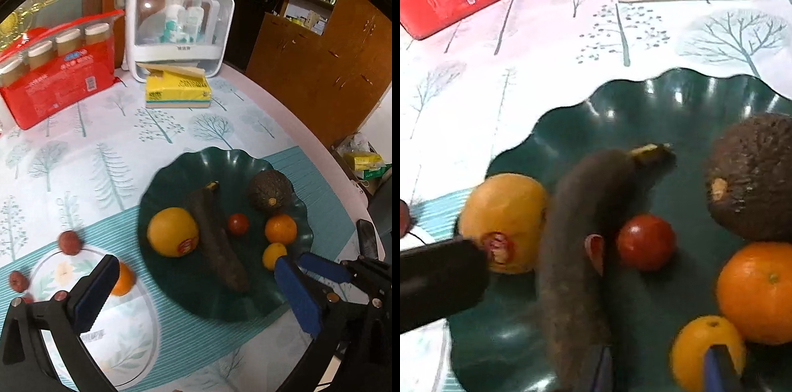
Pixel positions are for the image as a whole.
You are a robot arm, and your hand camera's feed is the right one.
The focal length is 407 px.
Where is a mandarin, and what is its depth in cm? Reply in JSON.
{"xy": [769, 292], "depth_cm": 15.4}
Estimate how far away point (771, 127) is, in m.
0.161
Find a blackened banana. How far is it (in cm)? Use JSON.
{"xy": [579, 258], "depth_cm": 18.5}
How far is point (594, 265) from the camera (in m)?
0.187
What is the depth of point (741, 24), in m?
0.296
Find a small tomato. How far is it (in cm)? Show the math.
Position in the image: (645, 242)
Endpoints: (618, 233), (674, 253)
Size in pixels = √((674 - 618)² + (253 - 233)²) = 59 px
True size ≈ 2.8 cm
Depth = focal length · true size / size in pixels = 407 · 2.8 / 59 = 19.3 cm
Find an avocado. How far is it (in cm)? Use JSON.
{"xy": [771, 175], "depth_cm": 15.2}
